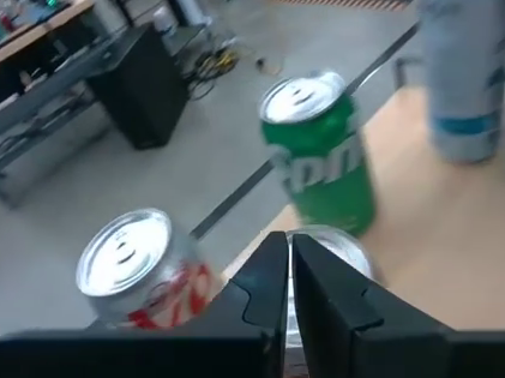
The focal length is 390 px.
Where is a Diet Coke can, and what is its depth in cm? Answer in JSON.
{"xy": [148, 281], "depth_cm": 18.7}
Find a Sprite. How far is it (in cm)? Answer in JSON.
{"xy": [311, 121], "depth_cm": 23.0}
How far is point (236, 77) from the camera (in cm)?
264.7
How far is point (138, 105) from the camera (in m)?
2.146
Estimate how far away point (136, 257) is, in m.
0.197
